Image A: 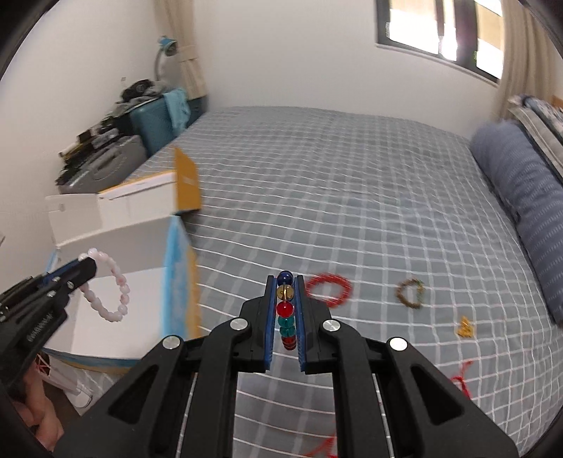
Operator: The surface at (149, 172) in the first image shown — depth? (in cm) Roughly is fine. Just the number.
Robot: 73
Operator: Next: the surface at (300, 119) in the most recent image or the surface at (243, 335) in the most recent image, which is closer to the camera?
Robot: surface at (243, 335) in the most recent image
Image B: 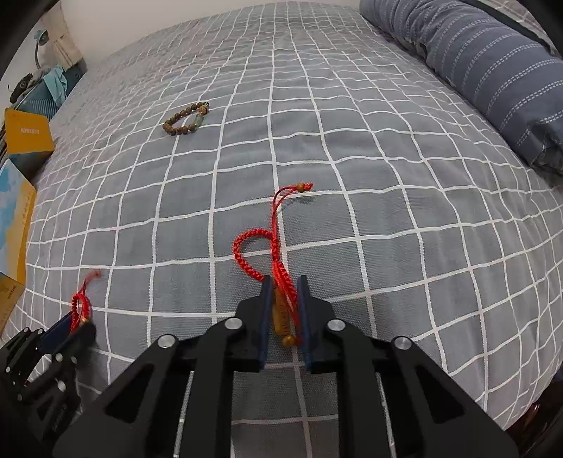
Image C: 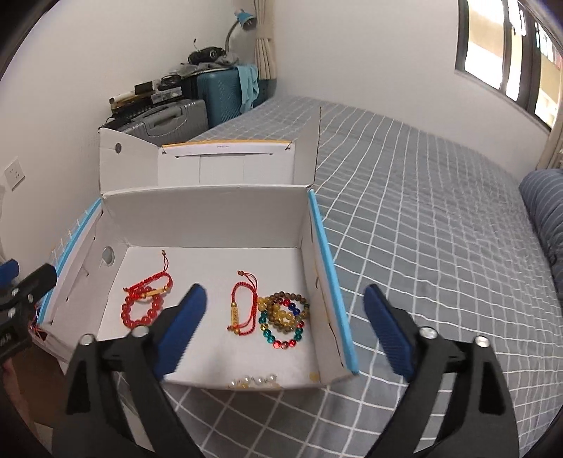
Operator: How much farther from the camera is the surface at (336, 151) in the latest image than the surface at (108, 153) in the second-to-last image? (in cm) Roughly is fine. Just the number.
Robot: 48
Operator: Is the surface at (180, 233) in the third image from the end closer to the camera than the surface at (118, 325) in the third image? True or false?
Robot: False
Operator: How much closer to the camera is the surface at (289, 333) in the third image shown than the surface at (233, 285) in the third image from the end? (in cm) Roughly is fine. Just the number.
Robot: 10
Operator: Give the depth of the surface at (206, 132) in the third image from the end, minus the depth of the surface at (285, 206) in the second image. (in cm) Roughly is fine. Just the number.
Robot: 78
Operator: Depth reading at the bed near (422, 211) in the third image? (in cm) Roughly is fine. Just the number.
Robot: 47
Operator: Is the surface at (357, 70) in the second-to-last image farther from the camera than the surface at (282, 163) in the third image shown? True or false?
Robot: False
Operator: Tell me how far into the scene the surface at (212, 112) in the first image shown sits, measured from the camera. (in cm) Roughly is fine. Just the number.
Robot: 107
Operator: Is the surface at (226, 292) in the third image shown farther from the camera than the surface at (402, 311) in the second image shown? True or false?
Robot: True
